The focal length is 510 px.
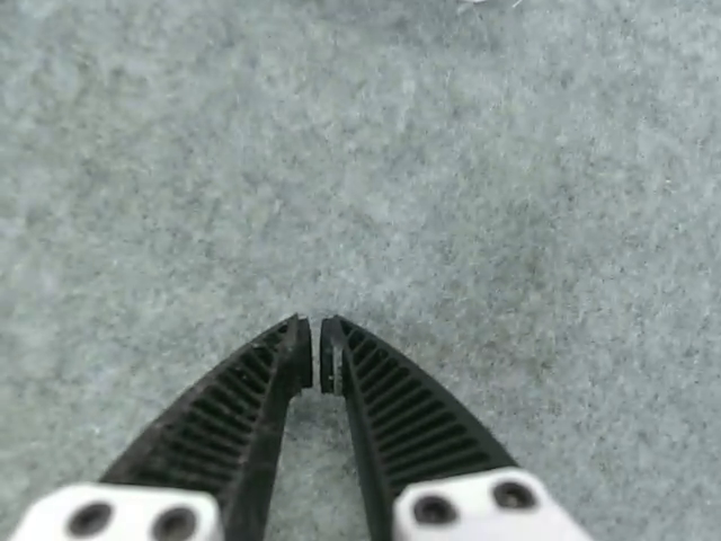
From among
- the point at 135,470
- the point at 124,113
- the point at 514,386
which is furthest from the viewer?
the point at 514,386

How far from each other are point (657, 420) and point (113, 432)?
0.172 meters

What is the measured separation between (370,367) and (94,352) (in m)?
0.066

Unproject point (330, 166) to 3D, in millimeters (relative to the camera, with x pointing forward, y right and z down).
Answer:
(138, -6, -27)

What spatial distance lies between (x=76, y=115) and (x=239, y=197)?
4.1cm

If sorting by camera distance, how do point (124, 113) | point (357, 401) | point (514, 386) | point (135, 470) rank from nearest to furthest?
point (135, 470) < point (357, 401) < point (124, 113) < point (514, 386)

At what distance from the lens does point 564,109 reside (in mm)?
162

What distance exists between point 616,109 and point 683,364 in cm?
9.2

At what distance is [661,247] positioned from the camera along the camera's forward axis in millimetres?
176

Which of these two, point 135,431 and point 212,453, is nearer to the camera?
point 212,453

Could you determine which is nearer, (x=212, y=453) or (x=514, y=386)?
(x=212, y=453)

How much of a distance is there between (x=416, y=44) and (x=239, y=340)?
0.096 meters

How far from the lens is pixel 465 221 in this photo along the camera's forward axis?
152mm

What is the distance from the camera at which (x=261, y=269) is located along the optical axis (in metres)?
0.133

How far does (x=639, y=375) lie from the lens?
0.571ft

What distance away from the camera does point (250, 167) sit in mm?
132

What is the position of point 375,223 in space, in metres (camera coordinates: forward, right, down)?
(0.143, 0.006, -0.012)

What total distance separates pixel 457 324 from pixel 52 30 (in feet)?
0.419

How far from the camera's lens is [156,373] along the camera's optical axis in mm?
126

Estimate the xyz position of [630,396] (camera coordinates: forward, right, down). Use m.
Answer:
(0.173, 0.093, 0.044)

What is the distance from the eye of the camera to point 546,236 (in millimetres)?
161

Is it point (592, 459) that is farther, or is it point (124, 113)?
point (592, 459)

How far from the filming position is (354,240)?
0.141m
